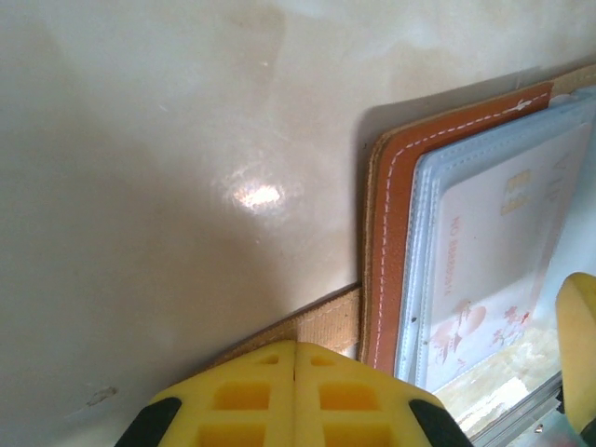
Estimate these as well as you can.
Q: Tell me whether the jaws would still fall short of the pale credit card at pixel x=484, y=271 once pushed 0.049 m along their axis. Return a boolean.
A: false
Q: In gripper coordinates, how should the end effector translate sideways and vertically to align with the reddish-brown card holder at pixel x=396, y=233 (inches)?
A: right 0.9 in, then up 1.3 in
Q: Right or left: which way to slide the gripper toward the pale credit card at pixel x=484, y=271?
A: right
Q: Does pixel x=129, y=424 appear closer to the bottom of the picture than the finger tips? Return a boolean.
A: true
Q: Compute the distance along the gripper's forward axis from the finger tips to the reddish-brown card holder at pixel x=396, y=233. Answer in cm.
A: 0.5 cm
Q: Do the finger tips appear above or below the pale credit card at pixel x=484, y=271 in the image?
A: below
